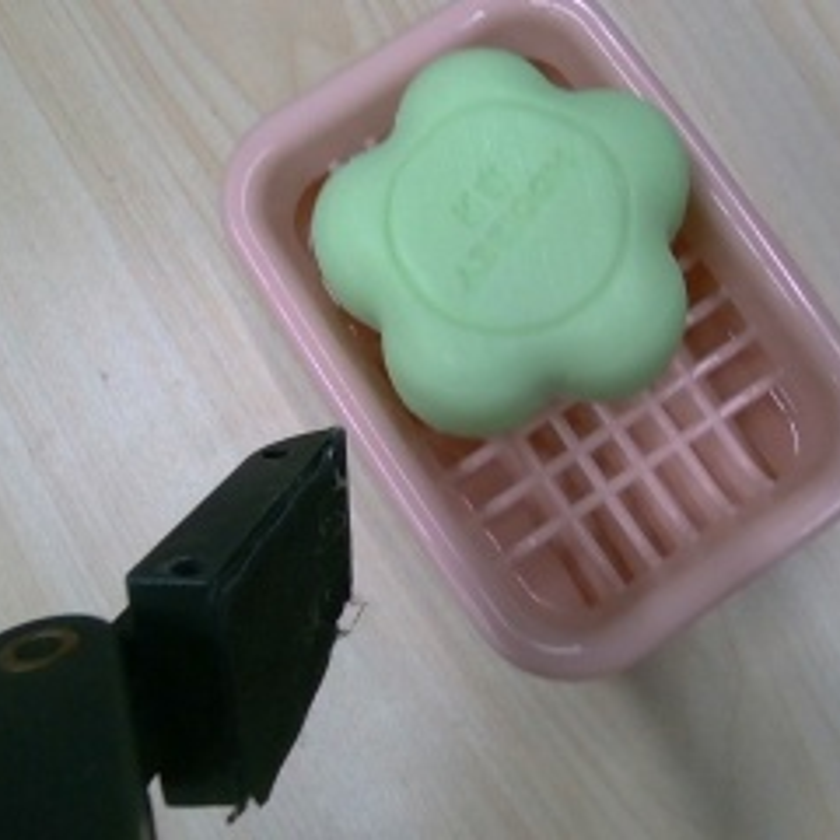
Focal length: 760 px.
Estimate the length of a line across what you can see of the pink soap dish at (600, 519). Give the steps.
Real size: about 11.9 cm
Opposite edges: (367, 61), (733, 587)
Size in the image = sqrt((733 - 367)^2 + (587 - 61)^2) = 641 px
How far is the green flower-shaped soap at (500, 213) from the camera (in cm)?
12.8
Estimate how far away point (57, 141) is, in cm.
17.9
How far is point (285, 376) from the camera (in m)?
0.171
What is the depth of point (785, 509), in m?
0.136
